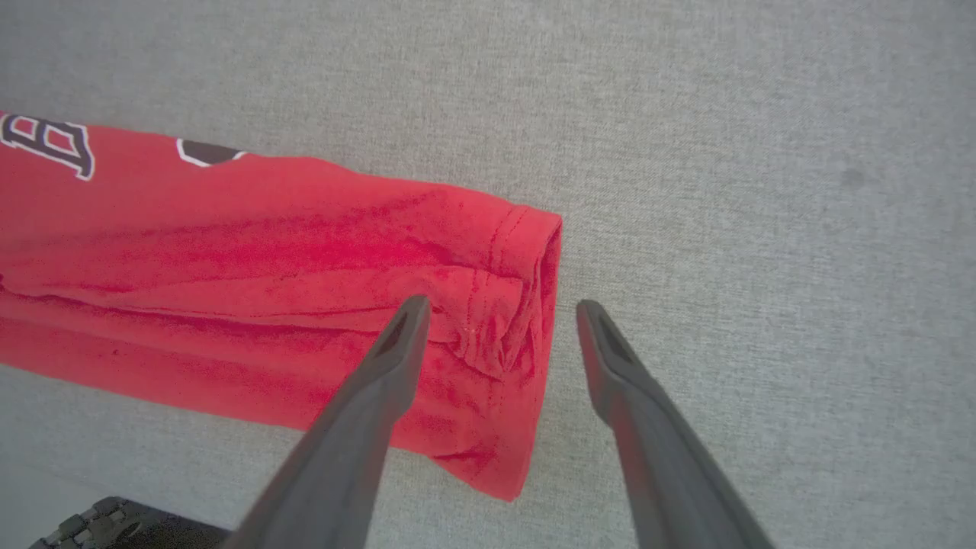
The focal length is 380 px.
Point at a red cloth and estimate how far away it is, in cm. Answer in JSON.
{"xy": [208, 283], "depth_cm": 15.6}
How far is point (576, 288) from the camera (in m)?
0.151
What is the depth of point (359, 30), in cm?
17.7
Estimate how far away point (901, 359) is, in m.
0.140
